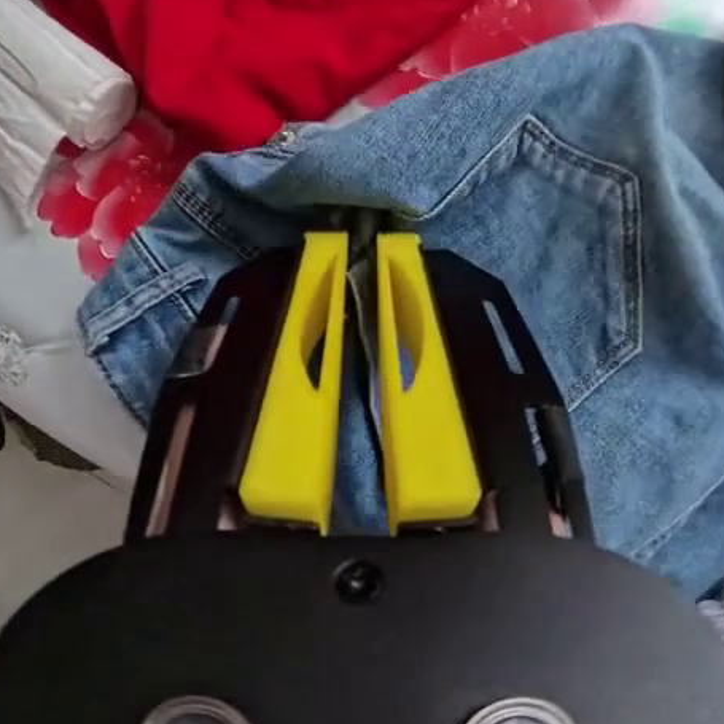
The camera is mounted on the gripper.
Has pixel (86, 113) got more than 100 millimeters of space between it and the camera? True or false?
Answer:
true
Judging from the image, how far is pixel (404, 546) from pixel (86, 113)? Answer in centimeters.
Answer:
approximately 21.3 centimeters
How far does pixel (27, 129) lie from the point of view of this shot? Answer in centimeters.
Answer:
approximately 16.1 centimeters
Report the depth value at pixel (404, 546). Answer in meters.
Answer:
approximately 0.059 meters
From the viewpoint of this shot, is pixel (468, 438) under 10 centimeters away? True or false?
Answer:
true
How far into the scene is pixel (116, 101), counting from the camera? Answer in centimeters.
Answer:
approximately 17.0 centimeters
